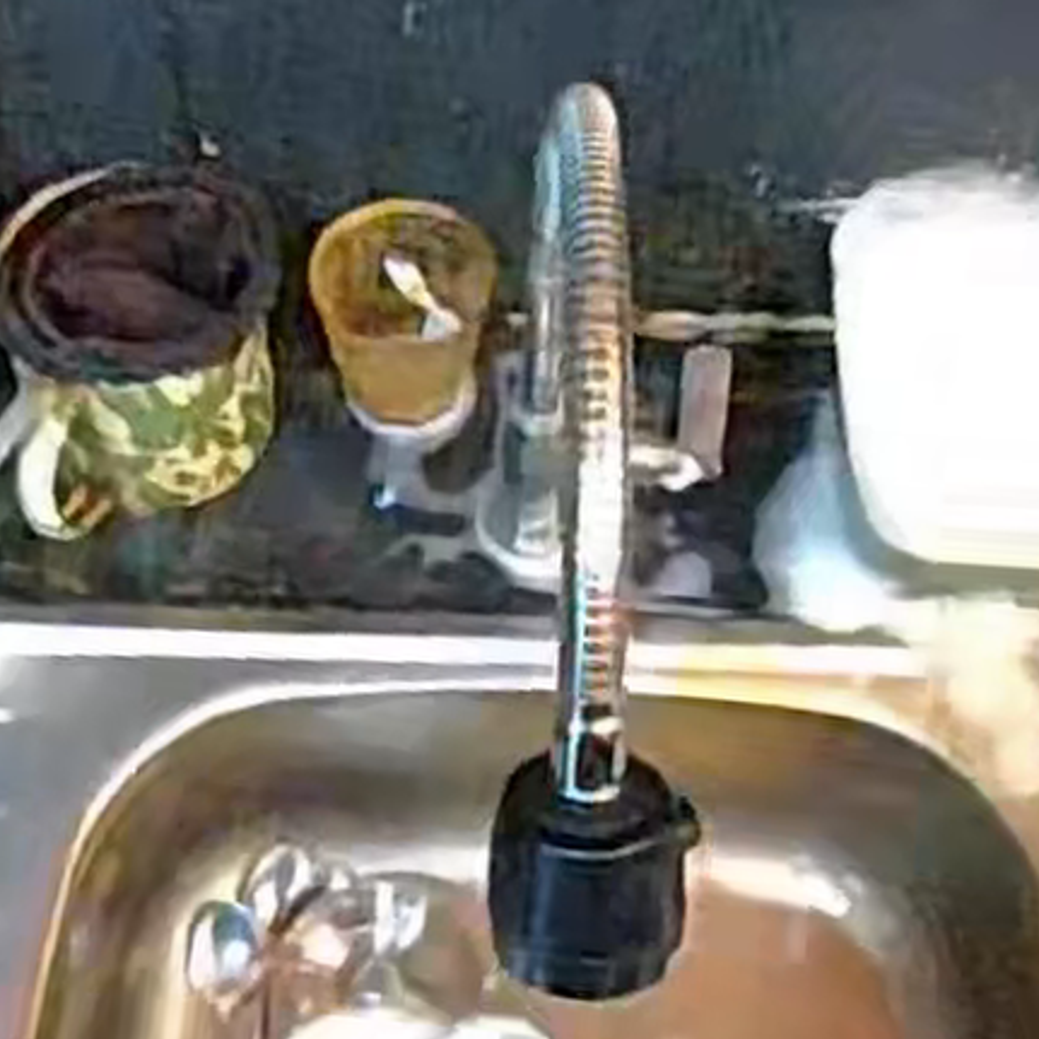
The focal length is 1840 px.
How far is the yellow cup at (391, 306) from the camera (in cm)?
75.6
